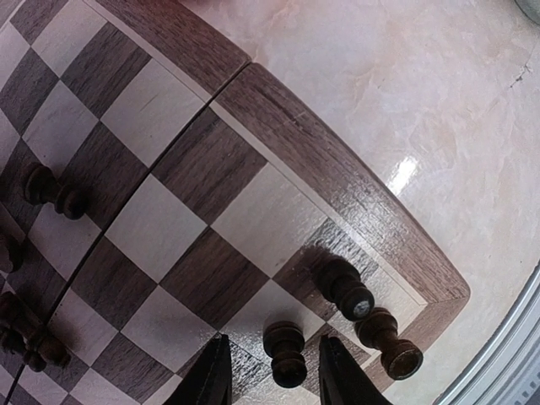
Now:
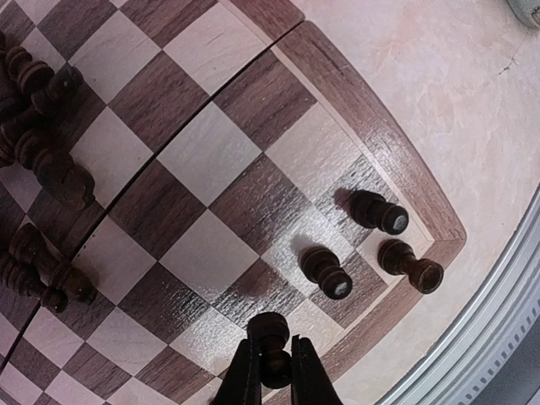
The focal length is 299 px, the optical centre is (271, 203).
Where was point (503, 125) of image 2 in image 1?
[518, 148]
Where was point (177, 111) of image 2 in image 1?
[118, 186]
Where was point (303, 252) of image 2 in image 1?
[264, 327]
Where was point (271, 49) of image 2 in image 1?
[210, 106]
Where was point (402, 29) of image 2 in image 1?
[386, 50]
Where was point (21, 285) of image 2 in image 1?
[4, 345]
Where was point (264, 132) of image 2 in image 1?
[208, 204]
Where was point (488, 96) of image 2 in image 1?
[499, 116]
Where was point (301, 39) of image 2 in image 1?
[245, 88]
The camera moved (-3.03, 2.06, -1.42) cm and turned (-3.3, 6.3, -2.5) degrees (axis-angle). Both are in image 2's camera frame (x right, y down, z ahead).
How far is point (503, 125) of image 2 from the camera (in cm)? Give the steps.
Same point in image 1: (518, 148)
Lens distortion: too large to triangulate
Estimated depth ≈ 16.5 cm
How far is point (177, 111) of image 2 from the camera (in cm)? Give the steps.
Same point in image 1: (118, 186)
Lens distortion: too large to triangulate
Estimated depth ≈ 10.7 cm
